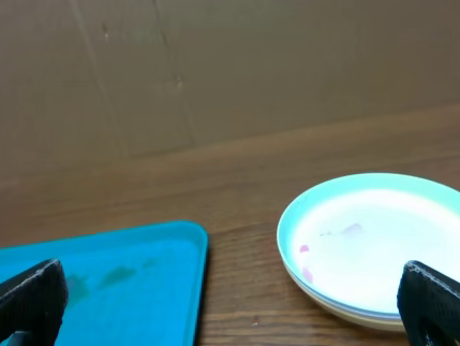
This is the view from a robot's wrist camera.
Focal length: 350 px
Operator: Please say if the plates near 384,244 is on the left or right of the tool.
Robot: I'm going with right.
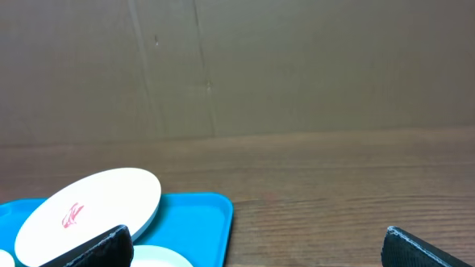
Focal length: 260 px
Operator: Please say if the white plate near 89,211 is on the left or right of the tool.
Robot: I'm going with left.
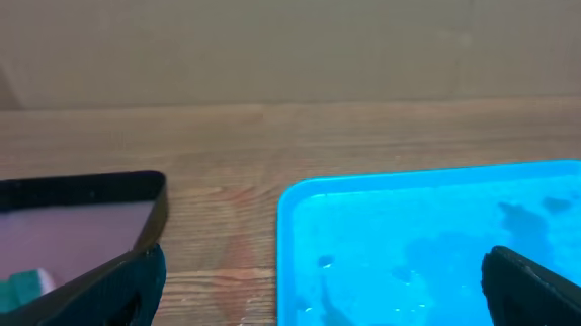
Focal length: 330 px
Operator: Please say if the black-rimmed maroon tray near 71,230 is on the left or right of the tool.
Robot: I'm going with left.
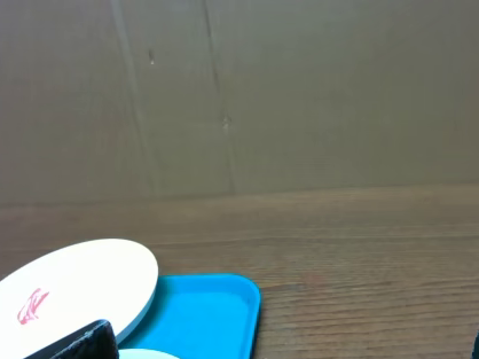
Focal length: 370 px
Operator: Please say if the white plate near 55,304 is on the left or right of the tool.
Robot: I'm going with left.
